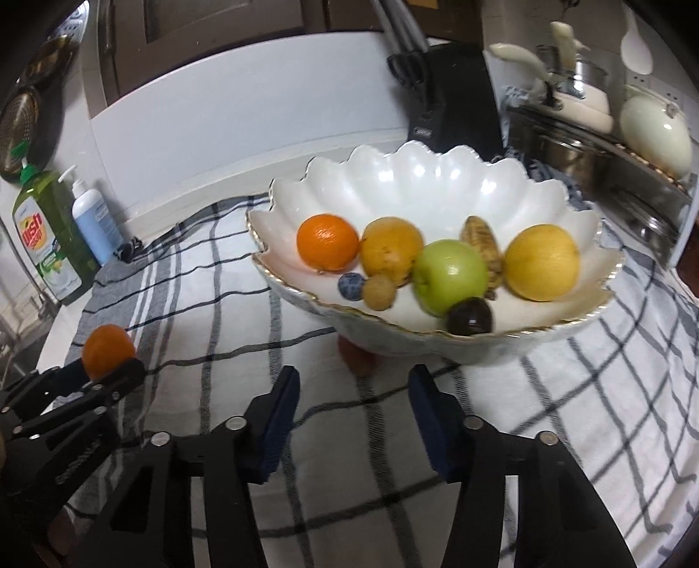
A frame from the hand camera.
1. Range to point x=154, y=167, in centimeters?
30.2 centimeters.
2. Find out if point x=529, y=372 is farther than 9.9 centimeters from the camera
Yes.
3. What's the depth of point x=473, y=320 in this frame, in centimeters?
13.3 centimeters.
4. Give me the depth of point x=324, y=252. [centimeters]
18.7 centimeters.
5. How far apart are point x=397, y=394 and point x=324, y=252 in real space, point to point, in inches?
4.2 inches.
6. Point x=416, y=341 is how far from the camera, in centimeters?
10.2 centimeters.
